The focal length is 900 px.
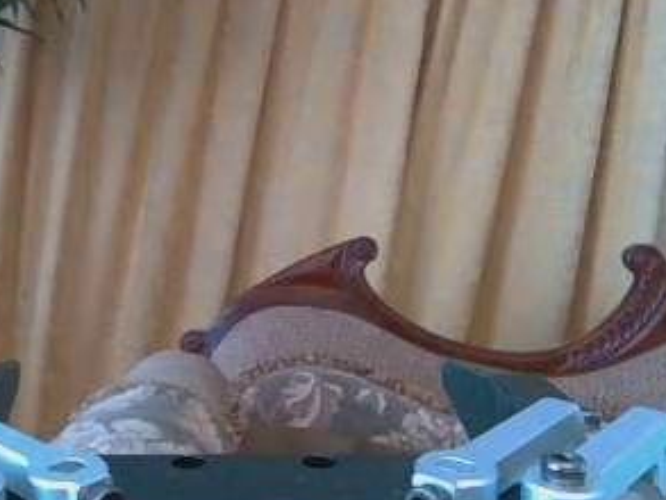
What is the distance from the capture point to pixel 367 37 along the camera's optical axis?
2.435 m

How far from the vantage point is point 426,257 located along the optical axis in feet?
8.170

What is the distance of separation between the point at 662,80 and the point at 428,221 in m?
0.682

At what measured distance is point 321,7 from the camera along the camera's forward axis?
2430 millimetres

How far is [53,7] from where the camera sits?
7.910 ft

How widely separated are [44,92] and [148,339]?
762 millimetres

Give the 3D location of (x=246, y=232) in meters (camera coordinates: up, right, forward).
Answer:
(0.048, -0.241, 2.477)

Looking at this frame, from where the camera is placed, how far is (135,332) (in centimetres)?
249.5

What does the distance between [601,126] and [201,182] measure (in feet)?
3.473

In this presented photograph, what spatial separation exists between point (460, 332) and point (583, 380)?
57.5 centimetres

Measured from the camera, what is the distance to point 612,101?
2.432 meters

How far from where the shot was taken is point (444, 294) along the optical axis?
2.482 metres

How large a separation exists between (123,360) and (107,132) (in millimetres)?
641

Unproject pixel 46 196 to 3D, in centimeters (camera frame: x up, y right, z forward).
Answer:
(14.6, -79.9, 242.0)

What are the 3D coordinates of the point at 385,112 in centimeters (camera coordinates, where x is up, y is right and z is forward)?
(36.8, 13.4, 241.9)

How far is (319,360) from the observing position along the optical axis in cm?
172.9

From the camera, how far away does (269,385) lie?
1.675 meters

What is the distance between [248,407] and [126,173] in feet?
3.455
